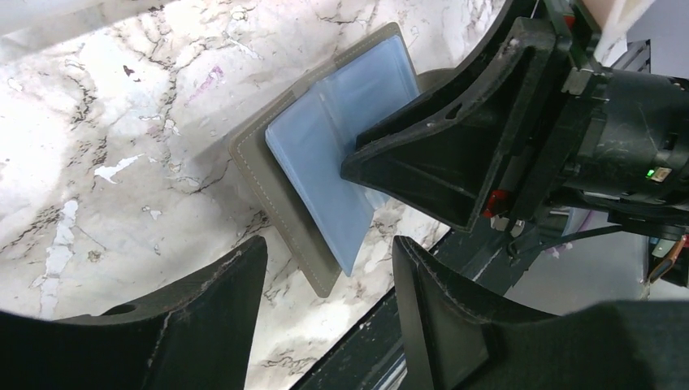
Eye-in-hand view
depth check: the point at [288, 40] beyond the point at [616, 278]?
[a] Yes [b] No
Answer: [b] No
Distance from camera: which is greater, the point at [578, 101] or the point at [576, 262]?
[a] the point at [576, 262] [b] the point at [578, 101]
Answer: [a] the point at [576, 262]
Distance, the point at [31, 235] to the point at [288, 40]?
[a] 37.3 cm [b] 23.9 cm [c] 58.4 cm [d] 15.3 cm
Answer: [d] 15.3 cm
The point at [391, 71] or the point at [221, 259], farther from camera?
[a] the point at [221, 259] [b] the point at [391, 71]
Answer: [b] the point at [391, 71]
